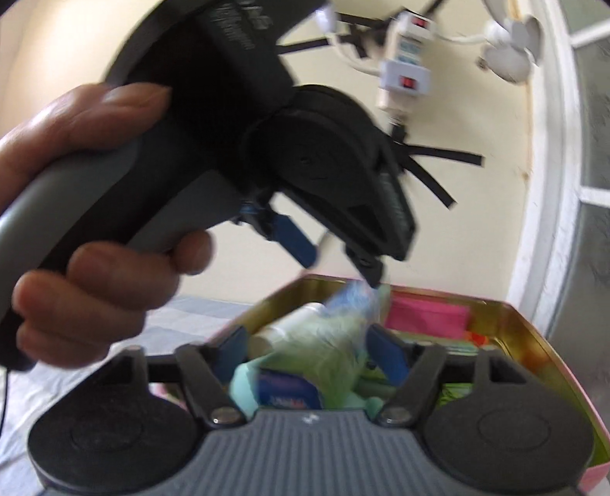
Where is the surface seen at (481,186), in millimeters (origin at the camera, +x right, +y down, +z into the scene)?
(278, -101, 389)

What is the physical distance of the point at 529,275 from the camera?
371 mm

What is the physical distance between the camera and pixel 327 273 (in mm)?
436

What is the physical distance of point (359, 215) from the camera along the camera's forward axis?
119mm

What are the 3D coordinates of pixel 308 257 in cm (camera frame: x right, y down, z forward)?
(0.3, 0.7, 21.9)

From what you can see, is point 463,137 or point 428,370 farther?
point 463,137

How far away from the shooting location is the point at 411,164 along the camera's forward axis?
39.0 cm

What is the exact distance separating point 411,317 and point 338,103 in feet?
0.86

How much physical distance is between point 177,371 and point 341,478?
0.06m

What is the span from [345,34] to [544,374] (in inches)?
20.28

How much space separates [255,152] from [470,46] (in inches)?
19.16

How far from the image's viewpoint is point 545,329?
0.34 metres

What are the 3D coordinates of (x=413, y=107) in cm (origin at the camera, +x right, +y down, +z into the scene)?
(14.8, -19.6, 34.7)

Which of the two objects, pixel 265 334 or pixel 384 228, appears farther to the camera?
pixel 265 334

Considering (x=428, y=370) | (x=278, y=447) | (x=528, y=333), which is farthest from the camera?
(x=528, y=333)

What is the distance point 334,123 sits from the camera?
0.273 ft

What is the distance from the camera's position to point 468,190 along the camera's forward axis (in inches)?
15.46

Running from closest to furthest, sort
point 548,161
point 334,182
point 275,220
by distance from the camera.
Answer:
point 334,182, point 275,220, point 548,161

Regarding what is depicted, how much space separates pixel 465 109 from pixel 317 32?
0.849 ft

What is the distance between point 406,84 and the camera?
0.31 metres

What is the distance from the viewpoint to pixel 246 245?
17.23 inches

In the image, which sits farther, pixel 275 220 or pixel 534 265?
pixel 534 265

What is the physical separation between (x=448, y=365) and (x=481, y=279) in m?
0.42
